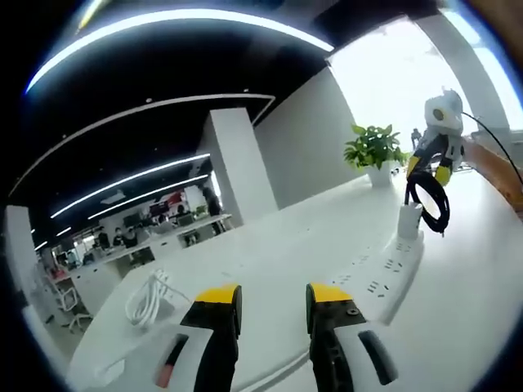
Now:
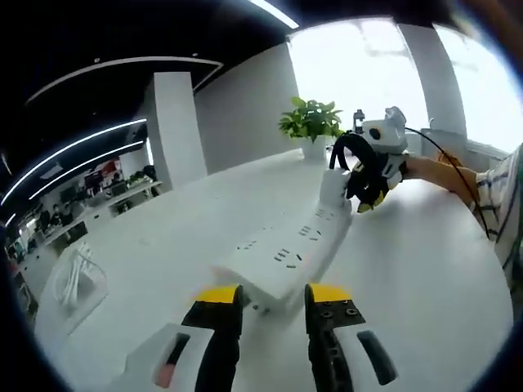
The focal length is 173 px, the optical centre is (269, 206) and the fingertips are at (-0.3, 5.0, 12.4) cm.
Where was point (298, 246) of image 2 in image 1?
[385, 278]
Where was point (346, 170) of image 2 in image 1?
[418, 204]
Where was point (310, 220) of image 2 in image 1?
[392, 253]
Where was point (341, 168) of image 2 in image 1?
[414, 203]
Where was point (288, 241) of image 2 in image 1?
[377, 274]
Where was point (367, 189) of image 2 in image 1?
[438, 220]
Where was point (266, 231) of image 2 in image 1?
[356, 266]
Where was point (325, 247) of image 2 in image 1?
[405, 277]
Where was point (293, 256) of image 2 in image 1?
[382, 287]
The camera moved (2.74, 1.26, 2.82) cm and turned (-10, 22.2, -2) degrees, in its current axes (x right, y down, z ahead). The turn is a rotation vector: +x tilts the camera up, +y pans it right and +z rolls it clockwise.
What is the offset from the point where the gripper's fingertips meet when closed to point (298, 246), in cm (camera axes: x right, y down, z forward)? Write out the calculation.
Same point in image 1: (385, 278)
Lens distortion: too large to triangulate
Depth ≈ 15.2 cm
Right of the camera = (x - centre x) * depth / focal length = (298 - 269) * 15.2 / 173 = 2.5 cm
Down from the camera = (y - centre y) * depth / focal length = (246 - 206) * 15.2 / 173 = 3.5 cm
Offset = (right, down, depth) - fingertips = (2.5, 3.5, 15.2) - (-0.3, 5.0, 12.4) = (2.8, -1.5, 2.8) cm
Between the fingers? no
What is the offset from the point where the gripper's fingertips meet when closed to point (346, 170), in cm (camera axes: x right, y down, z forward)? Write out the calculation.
Same point in image 1: (418, 204)
Lens distortion: too large to triangulate
Depth ≈ 21.9 cm
Right of the camera ≈ 10.6 cm
Down from the camera ≈ -5.0 cm
Offset = (right, down, depth) - fingertips = (10.6, -5.0, 21.9) - (-0.3, 5.0, 12.4) = (10.9, -10.0, 9.5) cm
Between the fingers? no
